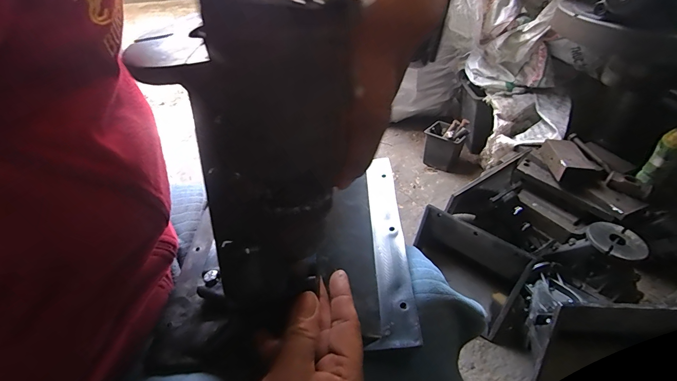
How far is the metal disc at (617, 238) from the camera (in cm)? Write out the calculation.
Edges: (584, 231), (649, 251)
True span ≈ 16.4 cm
Span in the image = √((649 - 584)² + (251 - 231)²) = 68 px
Focal length ≈ 340 px
Depth = focal length × true span / span in the image = 340 × 16.4 / 68 = 82.0 cm
